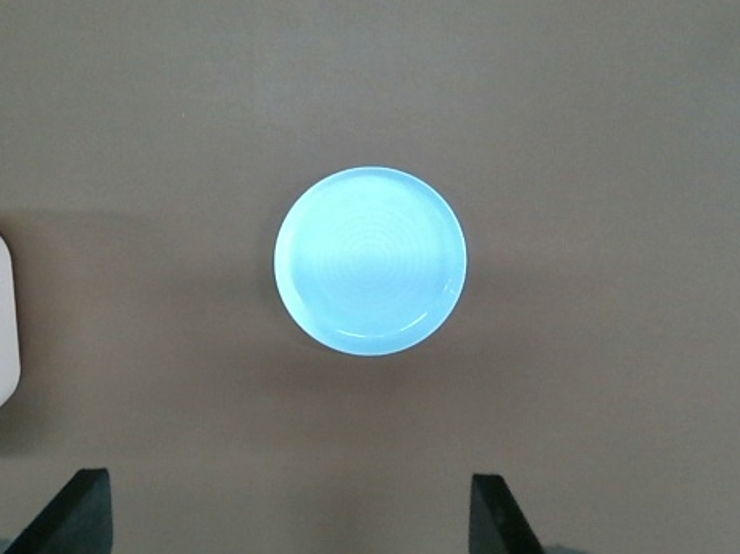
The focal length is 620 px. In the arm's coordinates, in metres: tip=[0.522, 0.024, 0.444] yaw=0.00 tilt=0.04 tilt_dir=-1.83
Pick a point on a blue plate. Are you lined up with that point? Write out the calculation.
Blue plate: at (370, 258)
Going straight down, the gripper lands at: (325, 257)
Gap right in the picture ≈ 0.043 m
Gap up in the picture ≈ -0.002 m
Picture right, in the arm's axes = (cos(yaw), sin(yaw)) = (cos(0.00), sin(0.00)) = (1.000, 0.000)
Picture up, in the arm's axes = (-sin(yaw), cos(yaw)) = (0.000, 1.000)
Move = gap right × picture right + gap up × picture up = 0.043 × (1.000, 0.000) + (-0.002) × (0.000, 1.000) = (0.043, -0.002) m
New position = tip + move = (0.522, 0.024) + (0.043, -0.002) = (0.565, 0.022) m
Length of the move = √(0.043² + (-0.002)²) = 0.043 m
Lined up (within 0.02 m)? 0.043 ≥ 0.02, so no
